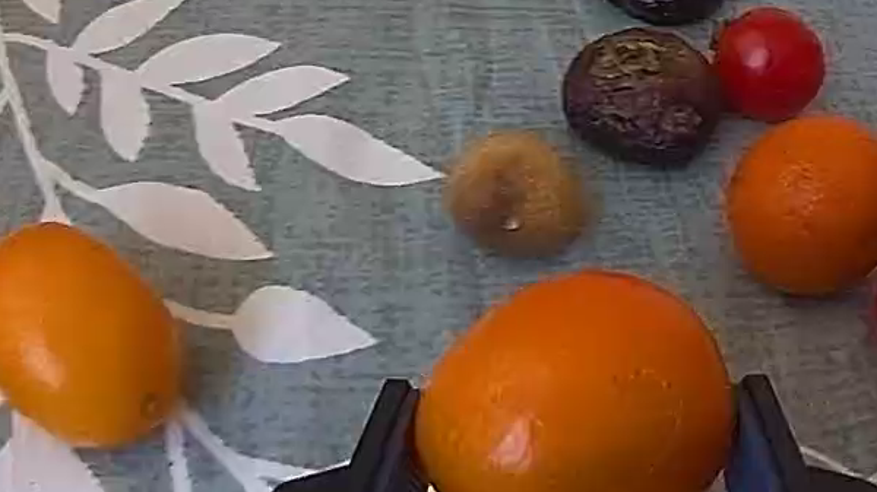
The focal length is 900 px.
If a waterline drawn on the image rose steadily from its bottom edge, which of the orange kumquat or the brown longan would it reach first?
the orange kumquat
Suppose the wrist-camera picture is spun 180 degrees. Of the brown longan or the orange kumquat, which ends up closer to the image's bottom?
the brown longan
A robot ignoring depth compares the image sizes of the orange kumquat and the brown longan. Would it underestimate or overestimate the true size of the orange kumquat relative to the brown longan?
overestimate
